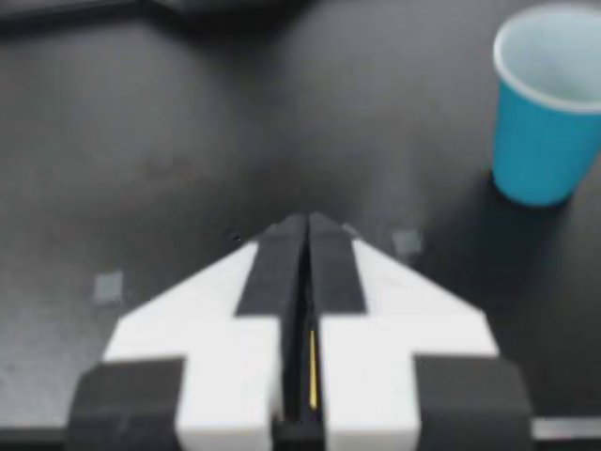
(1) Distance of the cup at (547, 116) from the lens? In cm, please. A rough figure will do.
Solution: It's roughly 36 cm from the lens.
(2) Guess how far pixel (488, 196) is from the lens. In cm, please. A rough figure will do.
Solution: It's roughly 45 cm from the lens.
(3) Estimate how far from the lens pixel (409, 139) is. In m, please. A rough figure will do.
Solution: About 0.49 m.
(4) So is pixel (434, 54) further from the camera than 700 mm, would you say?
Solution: No.
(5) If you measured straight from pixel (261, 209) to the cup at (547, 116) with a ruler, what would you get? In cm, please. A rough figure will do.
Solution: They're about 21 cm apart.
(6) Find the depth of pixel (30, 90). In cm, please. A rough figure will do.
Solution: Its depth is about 56 cm.
